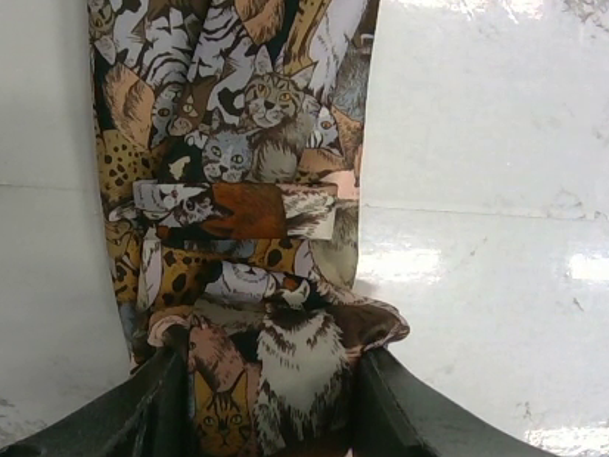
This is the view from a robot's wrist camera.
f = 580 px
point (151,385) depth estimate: 0.098 m
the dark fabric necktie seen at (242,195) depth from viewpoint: 0.131 m
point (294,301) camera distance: 0.138 m
